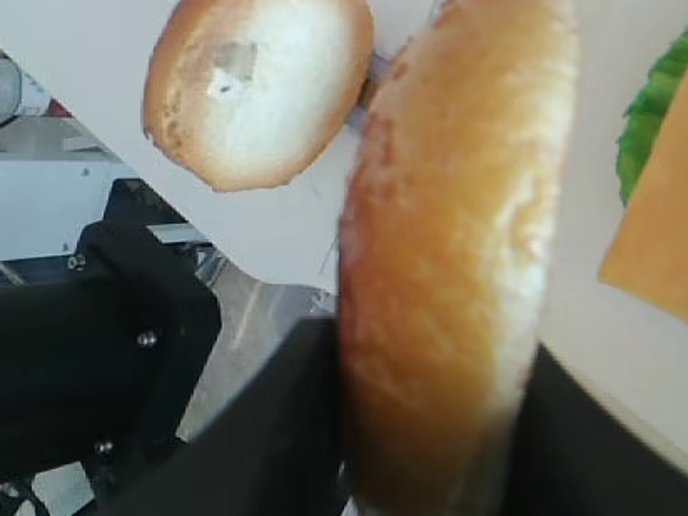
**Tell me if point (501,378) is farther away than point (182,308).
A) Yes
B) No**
B

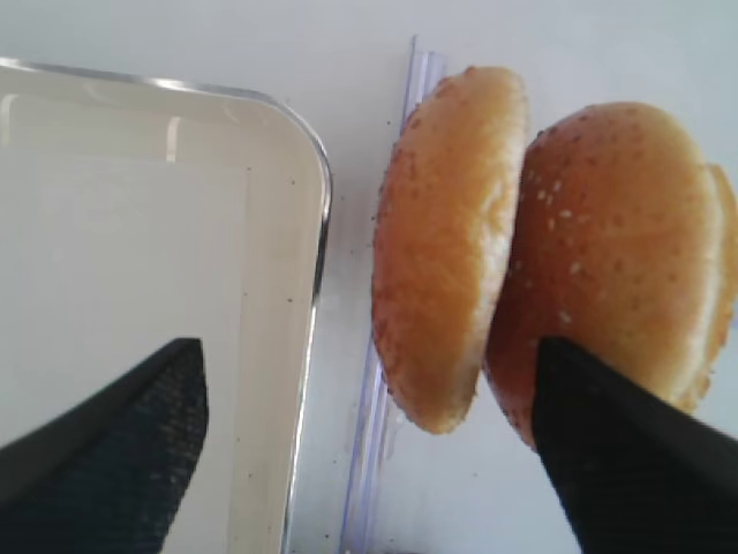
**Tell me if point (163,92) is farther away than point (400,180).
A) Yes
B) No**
A

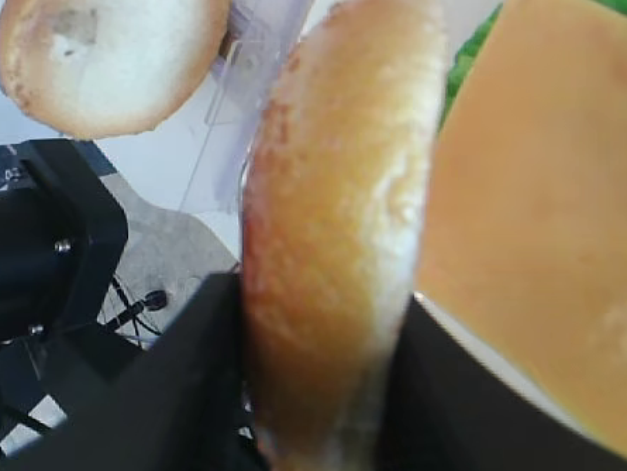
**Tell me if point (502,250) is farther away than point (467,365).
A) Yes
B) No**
A

